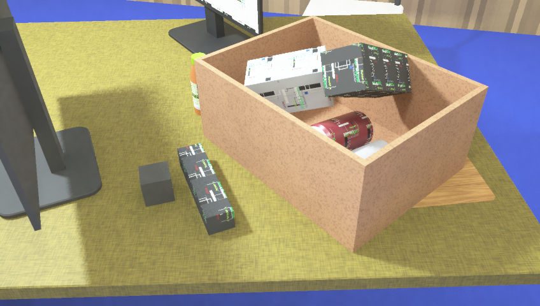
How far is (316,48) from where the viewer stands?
0.78 m

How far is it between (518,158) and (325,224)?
162.3 centimetres

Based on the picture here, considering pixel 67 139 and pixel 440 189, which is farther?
pixel 67 139

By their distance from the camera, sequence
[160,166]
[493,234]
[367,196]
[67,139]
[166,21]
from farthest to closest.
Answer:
[166,21] → [67,139] → [160,166] → [493,234] → [367,196]

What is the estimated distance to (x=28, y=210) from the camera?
23.35 inches

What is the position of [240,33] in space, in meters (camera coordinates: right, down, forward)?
(-0.083, -0.334, 1.313)

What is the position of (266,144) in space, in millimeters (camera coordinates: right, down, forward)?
(-6, -14, 772)

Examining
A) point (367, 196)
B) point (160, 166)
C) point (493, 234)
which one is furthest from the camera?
point (160, 166)

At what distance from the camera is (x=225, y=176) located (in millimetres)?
852

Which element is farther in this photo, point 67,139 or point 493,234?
point 67,139

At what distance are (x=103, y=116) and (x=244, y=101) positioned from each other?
40.0cm

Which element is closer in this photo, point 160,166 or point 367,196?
point 367,196

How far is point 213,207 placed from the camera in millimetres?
734

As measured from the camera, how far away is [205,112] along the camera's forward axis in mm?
899

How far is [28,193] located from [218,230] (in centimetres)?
27.6

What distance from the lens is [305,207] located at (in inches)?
29.93

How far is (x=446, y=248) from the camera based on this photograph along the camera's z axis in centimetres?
71.3

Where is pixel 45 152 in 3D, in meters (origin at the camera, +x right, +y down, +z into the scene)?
(-0.393, -0.001, 0.823)

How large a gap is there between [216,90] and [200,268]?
311mm

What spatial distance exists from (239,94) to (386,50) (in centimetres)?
25.1

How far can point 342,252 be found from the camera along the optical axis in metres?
0.71

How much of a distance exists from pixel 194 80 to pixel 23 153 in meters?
0.40

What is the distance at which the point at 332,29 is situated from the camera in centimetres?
95.5
